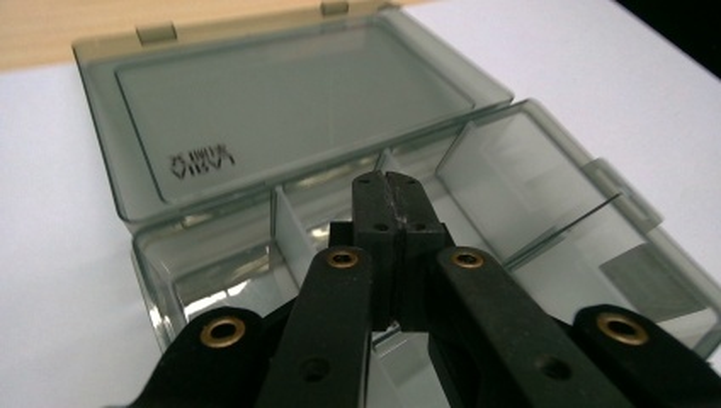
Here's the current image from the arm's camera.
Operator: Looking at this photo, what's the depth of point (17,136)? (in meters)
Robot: 0.167 m
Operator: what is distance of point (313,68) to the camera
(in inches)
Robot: 8.8 in
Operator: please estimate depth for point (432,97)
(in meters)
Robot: 0.224 m
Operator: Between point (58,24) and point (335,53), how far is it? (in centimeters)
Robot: 17.2 cm
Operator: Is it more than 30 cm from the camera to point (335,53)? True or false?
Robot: False
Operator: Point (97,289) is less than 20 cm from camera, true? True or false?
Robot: True
